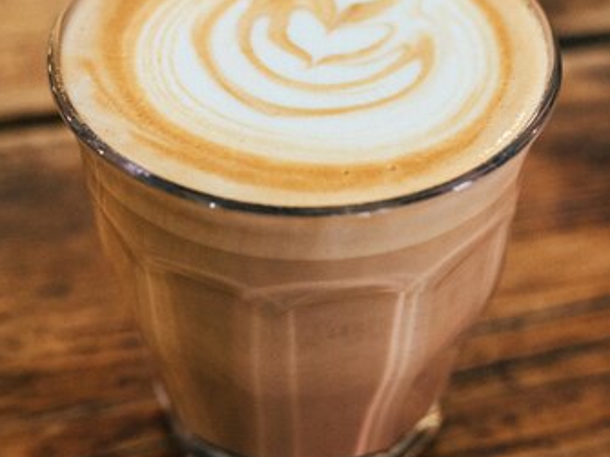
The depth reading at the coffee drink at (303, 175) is 31.4 centimeters.
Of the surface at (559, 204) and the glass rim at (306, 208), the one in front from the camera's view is the glass rim at (306, 208).
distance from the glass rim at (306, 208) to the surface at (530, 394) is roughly 9.4 centimeters
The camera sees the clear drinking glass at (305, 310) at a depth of 32.4 centimeters.
